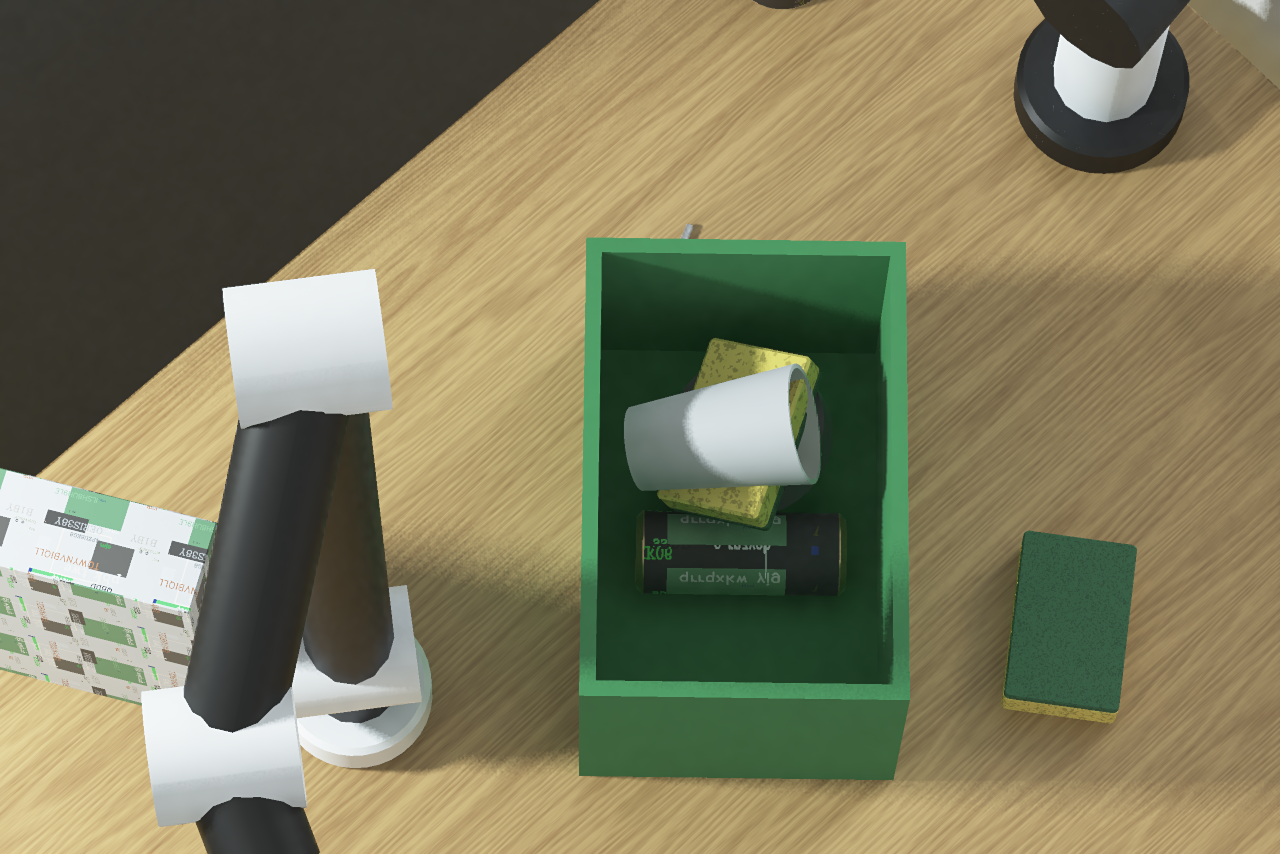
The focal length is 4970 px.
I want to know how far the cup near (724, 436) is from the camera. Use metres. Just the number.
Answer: 3.09
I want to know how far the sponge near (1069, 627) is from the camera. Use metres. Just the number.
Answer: 3.17
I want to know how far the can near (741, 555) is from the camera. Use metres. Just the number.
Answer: 3.16
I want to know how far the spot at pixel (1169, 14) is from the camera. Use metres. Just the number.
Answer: 3.12
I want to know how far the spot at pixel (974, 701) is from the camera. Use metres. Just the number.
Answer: 3.18
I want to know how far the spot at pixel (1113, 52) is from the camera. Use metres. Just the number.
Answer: 3.14
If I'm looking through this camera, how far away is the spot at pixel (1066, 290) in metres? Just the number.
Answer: 3.28
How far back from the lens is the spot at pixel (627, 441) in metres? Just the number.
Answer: 3.11
